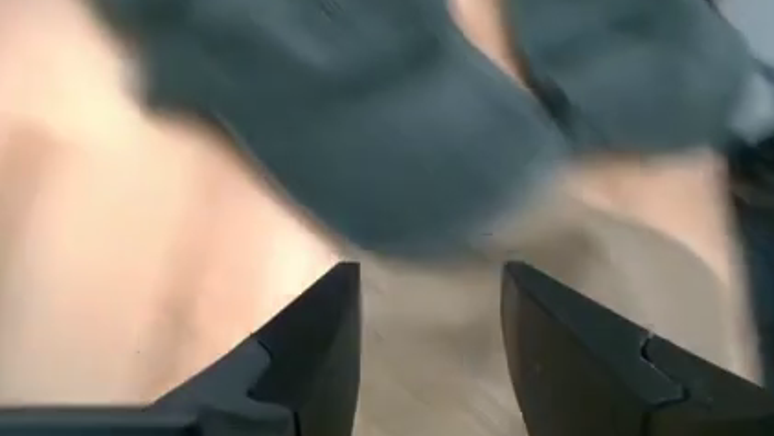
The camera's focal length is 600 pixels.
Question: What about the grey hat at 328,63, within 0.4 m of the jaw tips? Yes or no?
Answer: Yes.

